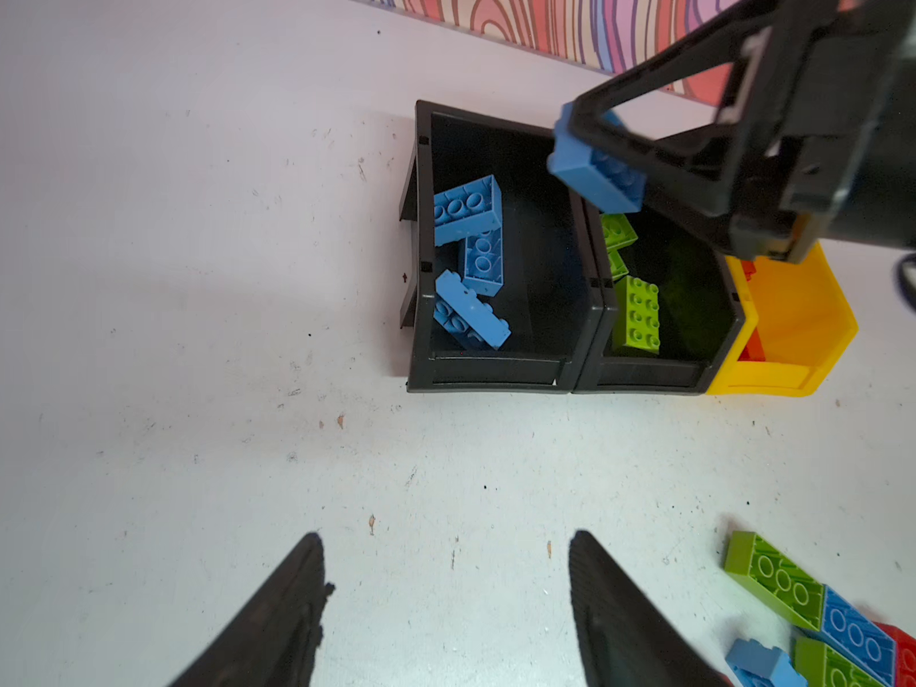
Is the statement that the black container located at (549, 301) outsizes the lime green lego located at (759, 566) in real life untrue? no
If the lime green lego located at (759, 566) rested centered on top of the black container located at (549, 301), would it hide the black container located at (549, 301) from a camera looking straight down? no
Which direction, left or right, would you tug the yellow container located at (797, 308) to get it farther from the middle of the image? right
